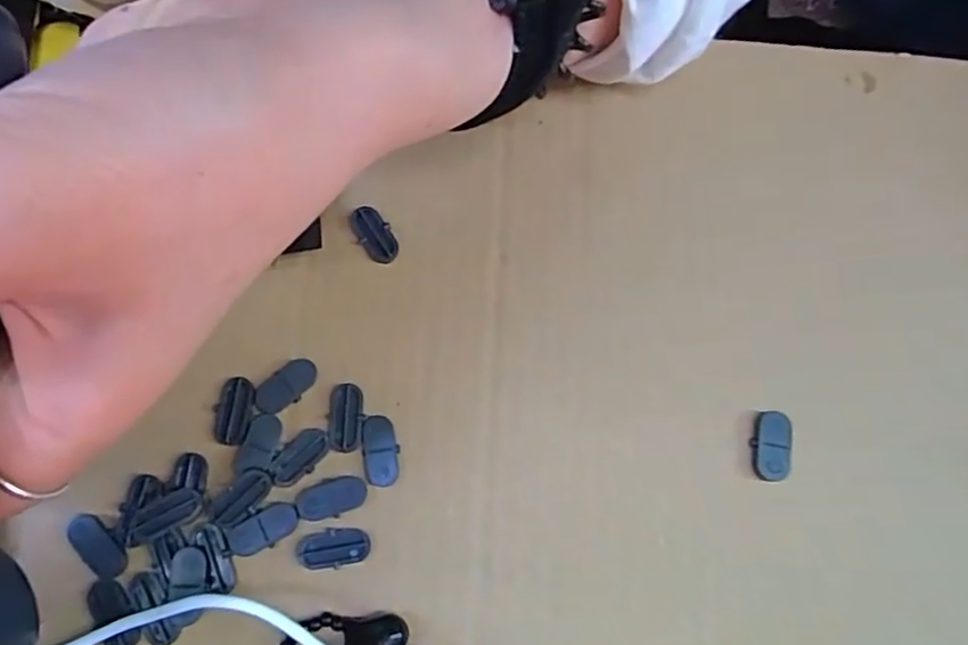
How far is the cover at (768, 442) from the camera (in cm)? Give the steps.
Opposite edges: (770, 410), (770, 483)
Actual span ≈ 2.1 cm
Span in the image = 483 - 410 = 73 px
Focal length ≈ 670 px
Depth = focal length * actual span / span in the image = 670 * 2.1 / 73 = 19.3 cm
